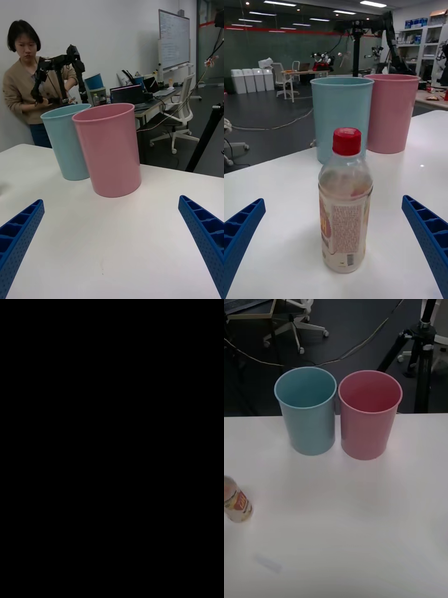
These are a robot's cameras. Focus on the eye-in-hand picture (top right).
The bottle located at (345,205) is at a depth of 20 cm.
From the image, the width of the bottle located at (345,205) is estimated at 6 cm.
